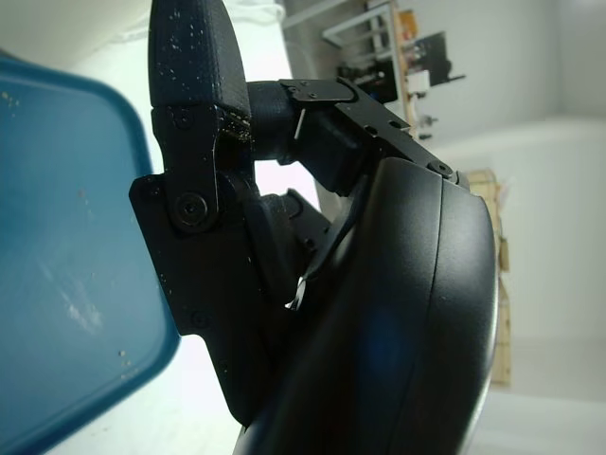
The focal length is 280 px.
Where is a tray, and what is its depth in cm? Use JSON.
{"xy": [65, 265], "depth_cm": 19.7}
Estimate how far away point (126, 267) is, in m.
0.233
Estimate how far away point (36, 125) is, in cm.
18.7
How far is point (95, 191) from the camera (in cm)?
21.6
